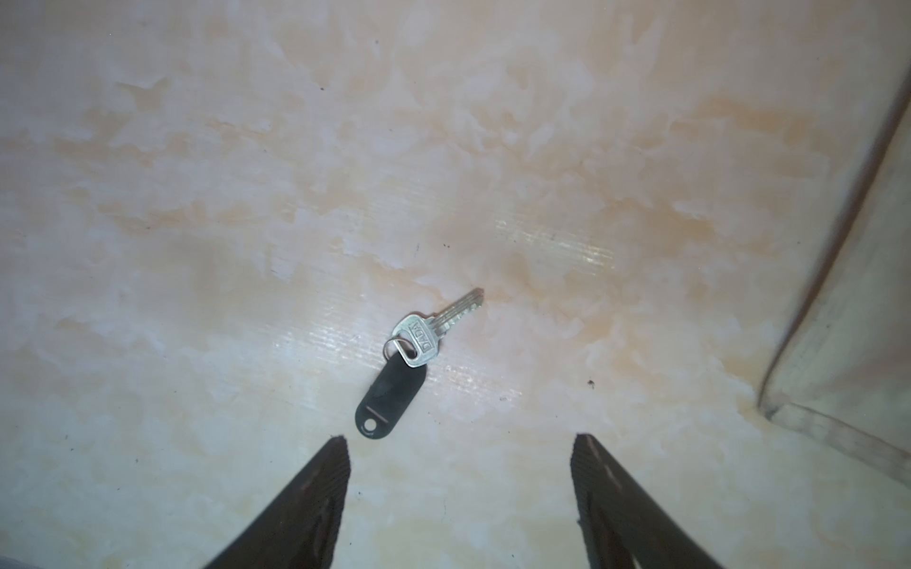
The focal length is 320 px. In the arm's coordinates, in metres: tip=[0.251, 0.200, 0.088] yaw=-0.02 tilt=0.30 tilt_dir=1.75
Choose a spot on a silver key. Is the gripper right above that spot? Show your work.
Silver key: at (422, 330)
Where the gripper would land: (466, 345)
Gap right in the image: about -0.023 m
Gap up in the image: about 0.008 m
Image right, in the arm's axes = (cos(yaw), sin(yaw)) = (cos(-0.02), sin(-0.02)) = (1.000, -0.020)
Image up, in the arm's axes = (-sin(yaw), cos(yaw)) = (0.020, 1.000)
Move = gap right * image right + gap up * image up = -0.023 * (1.000, -0.020) + 0.008 * (0.020, 1.000) = (-0.023, 0.008) m
Goal = tip + move = (0.251, 0.200) + (-0.023, 0.008) = (0.228, 0.208) m
Length of the move = sqrt((-0.023)^2 + 0.008^2) = 0.024 m
Lined up (within 0.02 m)? 0.024 >= 0.02, so no
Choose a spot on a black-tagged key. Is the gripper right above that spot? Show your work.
Black-tagged key: at (396, 384)
Where the gripper would land: (466, 345)
Gap right in the image: about -0.037 m
Gap up in the image: about -0.020 m
Image right, in the arm's axes = (cos(yaw), sin(yaw)) = (cos(-0.02), sin(-0.02)) = (1.000, -0.020)
Image up, in the arm's axes = (-sin(yaw), cos(yaw)) = (0.020, 1.000)
Move = gap right * image right + gap up * image up = -0.037 * (1.000, -0.020) + (-0.020) * (0.020, 1.000) = (-0.037, -0.019) m
Goal = tip + move = (0.251, 0.200) + (-0.037, -0.019) = (0.214, 0.181) m
Length of the move = sqrt((-0.037)^2 + (-0.019)^2) = 0.042 m
Lined up (within 0.02 m)? 0.042 >= 0.02, so no
